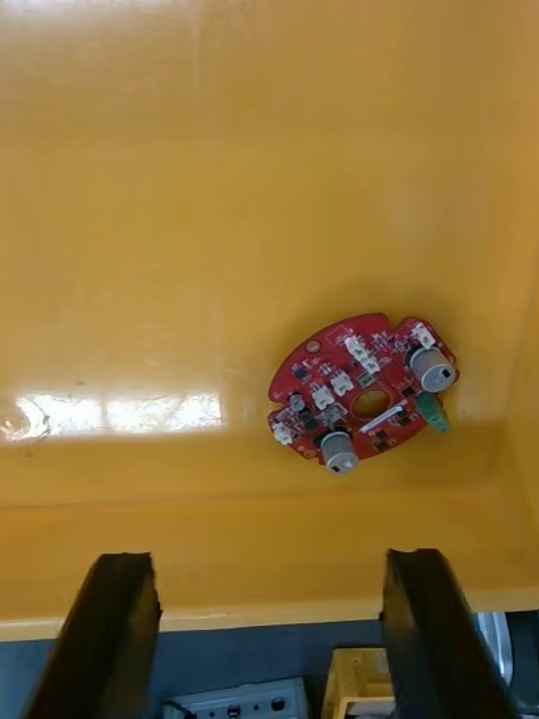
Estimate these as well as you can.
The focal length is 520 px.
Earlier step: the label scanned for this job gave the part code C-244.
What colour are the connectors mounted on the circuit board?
The connectors are white.
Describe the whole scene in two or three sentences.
A red circuit board with silver cylindrical parts and white connectors lies in an otherwise mostly empty yellow-orange bin. Two dark gripper fingers reach in from the bottom of the view. Beyond the bin's near edge, a dark surface holds a grey panel-like object and a yellow object.
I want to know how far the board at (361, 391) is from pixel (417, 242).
About 7.5 cm.
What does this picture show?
It shows an electronic circuit board lying in a glossy bin, seen from above past two dark gripper fingers.
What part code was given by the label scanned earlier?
The scanned label gave the part code C-244.
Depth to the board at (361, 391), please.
About 25.0 cm.
